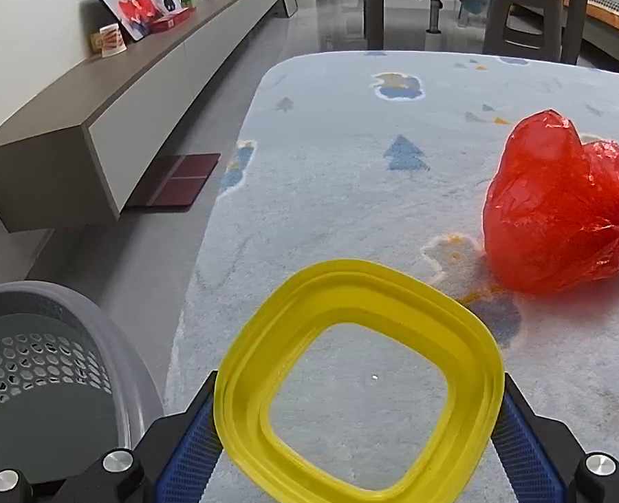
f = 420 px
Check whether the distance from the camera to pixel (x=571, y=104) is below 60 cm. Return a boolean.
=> True
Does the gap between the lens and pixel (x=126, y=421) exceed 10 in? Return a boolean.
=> False
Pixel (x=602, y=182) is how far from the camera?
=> 19.2 cm.
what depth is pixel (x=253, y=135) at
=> 37.0 cm.
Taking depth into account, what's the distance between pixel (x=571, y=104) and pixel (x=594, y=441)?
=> 41.2 cm.
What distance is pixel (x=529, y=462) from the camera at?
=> 7.6 cm.
